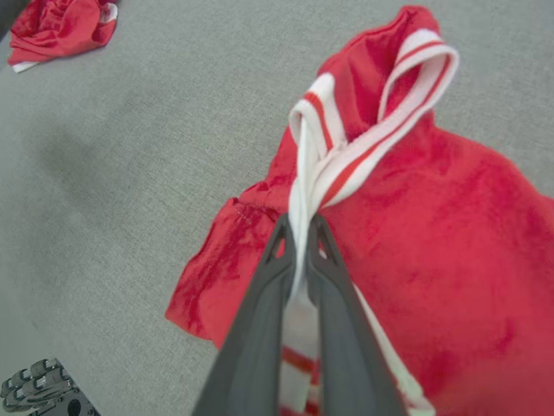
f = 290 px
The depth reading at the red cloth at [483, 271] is 13.2 cm.
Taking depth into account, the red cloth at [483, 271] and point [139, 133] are 26.7 cm apart.
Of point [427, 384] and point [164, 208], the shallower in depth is point [427, 384].
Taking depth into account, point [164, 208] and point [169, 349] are 9.7 cm apart.
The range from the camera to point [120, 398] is 19.3 cm.
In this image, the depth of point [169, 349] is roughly 18.9 cm.
